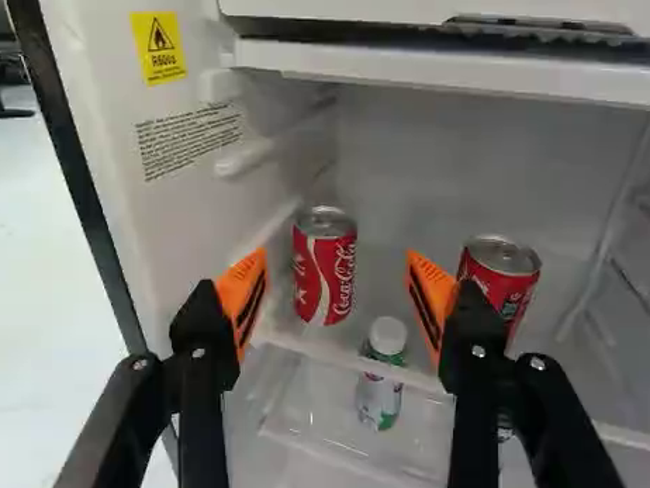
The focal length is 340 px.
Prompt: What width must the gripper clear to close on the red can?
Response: Maybe 2.2 in.

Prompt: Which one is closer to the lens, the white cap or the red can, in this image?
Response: I'd say the red can.

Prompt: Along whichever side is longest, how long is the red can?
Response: 4.4 in end to end.

